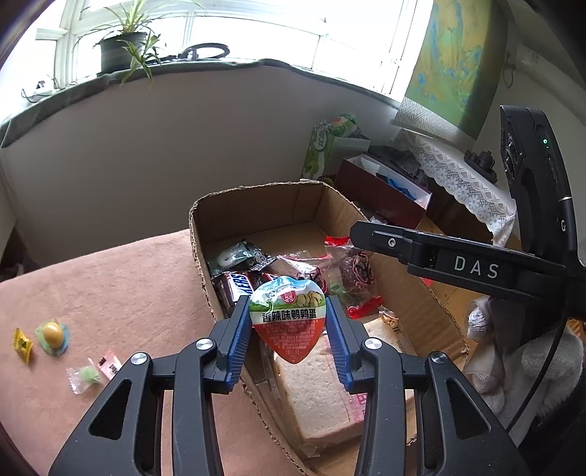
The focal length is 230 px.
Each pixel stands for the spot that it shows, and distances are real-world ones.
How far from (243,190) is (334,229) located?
0.12 m

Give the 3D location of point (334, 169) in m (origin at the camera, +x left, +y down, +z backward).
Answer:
(-0.164, -0.266, -0.773)

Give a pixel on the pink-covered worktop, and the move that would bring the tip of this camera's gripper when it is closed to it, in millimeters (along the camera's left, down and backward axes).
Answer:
(110, 286), offset (189, 11, -50)

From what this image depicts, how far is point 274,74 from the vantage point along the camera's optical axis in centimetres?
52.4

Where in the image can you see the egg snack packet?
[289, 326]

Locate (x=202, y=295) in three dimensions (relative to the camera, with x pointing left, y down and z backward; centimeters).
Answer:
(8.5, 5.1, -20.5)

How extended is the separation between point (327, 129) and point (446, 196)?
872 mm

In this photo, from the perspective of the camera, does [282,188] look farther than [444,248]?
Yes

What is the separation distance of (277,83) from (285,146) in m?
0.23

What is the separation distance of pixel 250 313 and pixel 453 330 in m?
0.18

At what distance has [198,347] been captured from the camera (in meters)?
0.07

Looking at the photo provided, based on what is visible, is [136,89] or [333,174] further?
[333,174]

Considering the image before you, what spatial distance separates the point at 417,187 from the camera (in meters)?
0.70

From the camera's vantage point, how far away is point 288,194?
26.0 cm

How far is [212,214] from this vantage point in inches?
8.88

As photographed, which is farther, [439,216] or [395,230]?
[439,216]

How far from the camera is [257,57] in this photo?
102.8 centimetres

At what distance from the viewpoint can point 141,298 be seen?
18.4cm

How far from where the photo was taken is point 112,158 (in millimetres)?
445
